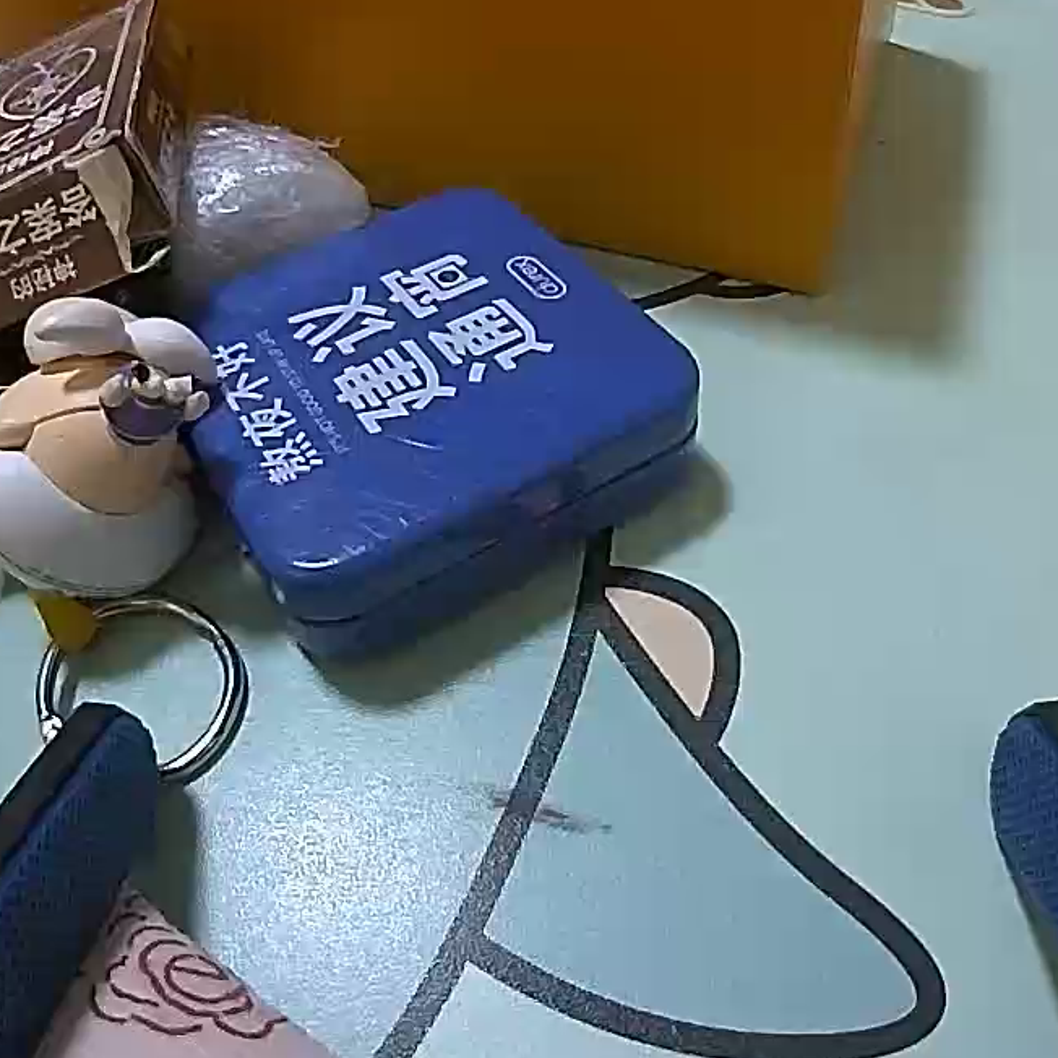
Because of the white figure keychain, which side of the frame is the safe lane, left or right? Right
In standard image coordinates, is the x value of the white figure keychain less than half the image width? Yes
